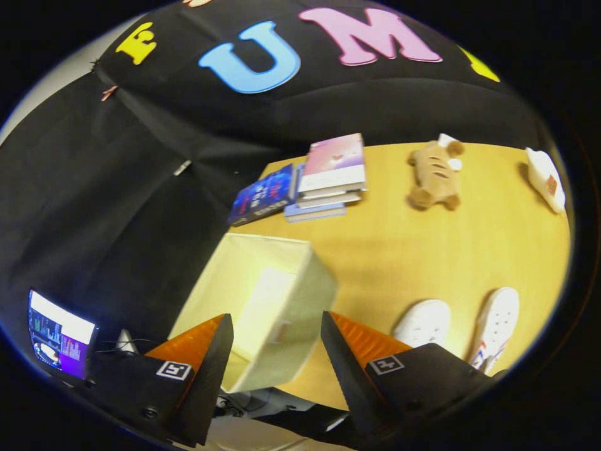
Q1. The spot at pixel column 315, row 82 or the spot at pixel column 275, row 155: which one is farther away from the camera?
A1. the spot at pixel column 275, row 155

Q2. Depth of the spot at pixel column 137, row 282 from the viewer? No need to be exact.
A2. roughly 71 cm

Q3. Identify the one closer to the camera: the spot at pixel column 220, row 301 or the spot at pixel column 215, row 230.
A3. the spot at pixel column 220, row 301

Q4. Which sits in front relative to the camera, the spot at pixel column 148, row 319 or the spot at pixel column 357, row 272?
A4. the spot at pixel column 357, row 272

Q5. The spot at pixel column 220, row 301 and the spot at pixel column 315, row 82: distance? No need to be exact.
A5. roughly 77 cm

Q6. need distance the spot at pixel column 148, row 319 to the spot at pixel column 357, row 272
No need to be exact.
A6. roughly 101 cm

